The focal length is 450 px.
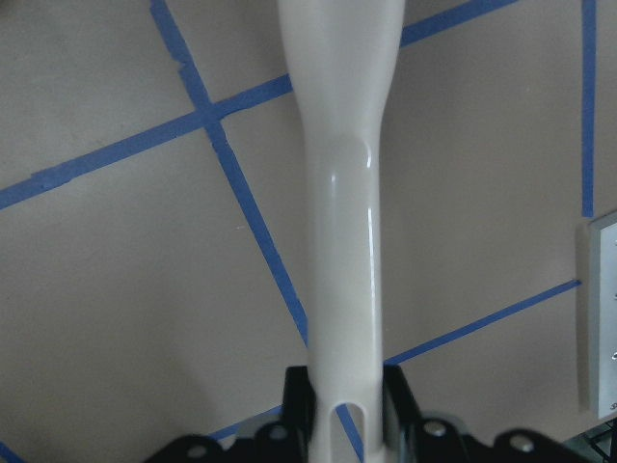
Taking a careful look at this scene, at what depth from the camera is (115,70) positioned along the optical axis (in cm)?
23.0

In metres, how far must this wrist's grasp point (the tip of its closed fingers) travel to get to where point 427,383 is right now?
0.272

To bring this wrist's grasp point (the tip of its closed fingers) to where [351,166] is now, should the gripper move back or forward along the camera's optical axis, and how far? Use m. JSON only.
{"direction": "back", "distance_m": 0.022}

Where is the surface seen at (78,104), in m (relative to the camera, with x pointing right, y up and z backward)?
(-0.124, 0.065, -0.233)

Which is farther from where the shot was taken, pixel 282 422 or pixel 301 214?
pixel 301 214

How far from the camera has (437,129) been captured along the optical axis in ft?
0.955

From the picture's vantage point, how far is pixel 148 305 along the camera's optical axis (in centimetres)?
29.8

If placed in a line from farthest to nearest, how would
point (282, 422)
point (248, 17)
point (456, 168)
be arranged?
point (456, 168), point (248, 17), point (282, 422)

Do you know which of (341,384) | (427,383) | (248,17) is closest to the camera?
(341,384)

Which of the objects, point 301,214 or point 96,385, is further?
point 96,385

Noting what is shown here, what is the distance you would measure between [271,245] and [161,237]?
0.231 ft

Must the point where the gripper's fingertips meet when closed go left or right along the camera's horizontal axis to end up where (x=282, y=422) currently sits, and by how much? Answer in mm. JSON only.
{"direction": "left", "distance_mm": 19}

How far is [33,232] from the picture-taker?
0.258m

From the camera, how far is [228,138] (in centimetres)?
26.1

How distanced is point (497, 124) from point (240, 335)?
0.765ft

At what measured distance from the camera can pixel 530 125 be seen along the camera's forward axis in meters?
0.307

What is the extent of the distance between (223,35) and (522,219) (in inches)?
9.96

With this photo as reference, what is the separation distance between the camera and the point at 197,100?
24.7 centimetres

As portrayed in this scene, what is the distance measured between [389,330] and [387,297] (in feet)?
0.111

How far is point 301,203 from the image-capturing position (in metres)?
0.291

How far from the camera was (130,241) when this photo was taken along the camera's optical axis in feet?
0.900

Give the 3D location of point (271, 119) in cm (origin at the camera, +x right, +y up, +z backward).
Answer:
(-2.5, 6.4, -26.2)

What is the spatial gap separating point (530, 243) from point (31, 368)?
377 millimetres

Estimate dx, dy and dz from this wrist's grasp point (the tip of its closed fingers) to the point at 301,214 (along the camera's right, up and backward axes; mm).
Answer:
(-19, 69, -135)

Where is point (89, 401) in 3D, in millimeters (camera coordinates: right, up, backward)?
(-163, -125, -321)

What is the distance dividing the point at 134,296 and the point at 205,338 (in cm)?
6.0

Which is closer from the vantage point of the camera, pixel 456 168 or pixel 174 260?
pixel 174 260
